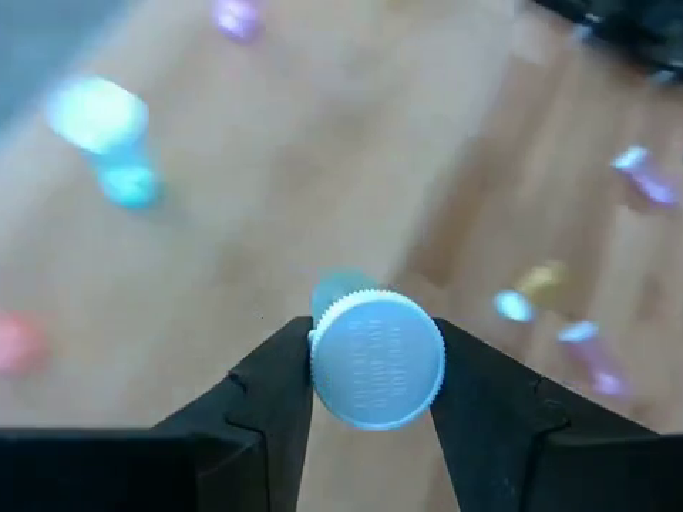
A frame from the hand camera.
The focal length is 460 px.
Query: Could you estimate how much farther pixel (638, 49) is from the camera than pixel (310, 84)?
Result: about 10.3 inches
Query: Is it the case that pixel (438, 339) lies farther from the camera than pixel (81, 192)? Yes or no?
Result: no
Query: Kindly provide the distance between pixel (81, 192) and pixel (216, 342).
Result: about 3.8 inches
